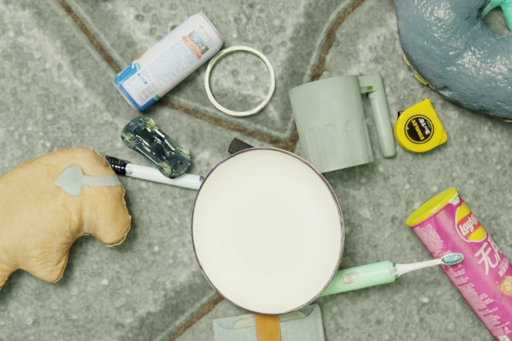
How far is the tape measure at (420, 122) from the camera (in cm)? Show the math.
Opposite edges: (395, 140), (439, 118)
True size parallel to the image plane ≈ 5.9 cm
Size in the image = √((439 − 395)² + (140 − 118)²) = 49 px
Focal length ≈ 680 px
Depth = focal length × true size / size in the image = 680 × 5.9 / 49 = 81.9 cm
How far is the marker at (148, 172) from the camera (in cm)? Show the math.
Opposite edges: (109, 164), (201, 184)
True size parallel to the image plane ≈ 11.3 cm
Size in the image = √((201 − 109)² + (184 − 164)²) = 94 px
Depth = focal length × true size / size in the image = 680 × 11.3 / 94 = 81.7 cm
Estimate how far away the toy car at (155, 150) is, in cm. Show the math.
Opposite edges: (127, 122), (186, 172)
True size parallel to the image plane ≈ 9.1 cm
Size in the image = √((186 − 127)² + (172 − 122)²) = 77 px
Depth = focal length × true size / size in the image = 680 × 9.1 / 77 = 80.4 cm
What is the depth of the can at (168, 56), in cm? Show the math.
Opposite edges: (123, 97), (214, 25)
True size parallel to the image plane ≈ 13.8 cm
Size in the image = √((214 − 123)² + (97 − 25)²) = 116 px
Depth = focal length × true size / size in the image = 680 × 13.8 / 116 = 80.9 cm
